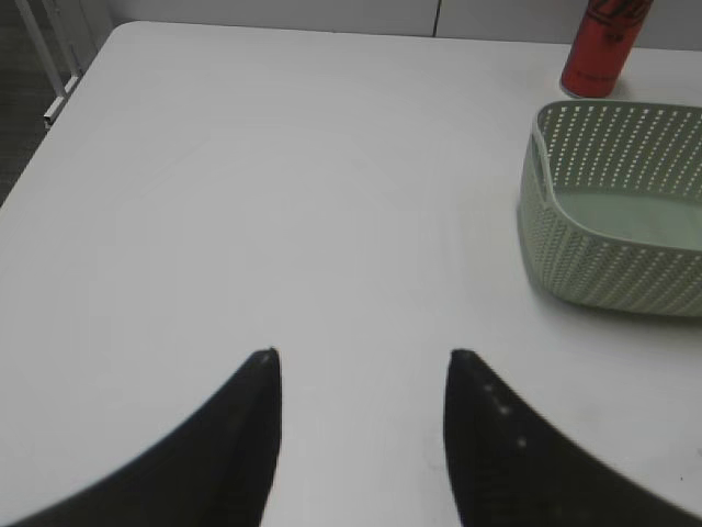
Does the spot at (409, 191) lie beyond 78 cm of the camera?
no

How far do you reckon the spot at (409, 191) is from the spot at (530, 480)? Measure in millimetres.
424 mm

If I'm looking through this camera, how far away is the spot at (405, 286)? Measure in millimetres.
416 mm

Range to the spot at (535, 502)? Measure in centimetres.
6.7 cm

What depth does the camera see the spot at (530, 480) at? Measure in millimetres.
72 mm

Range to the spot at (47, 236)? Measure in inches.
17.9 in

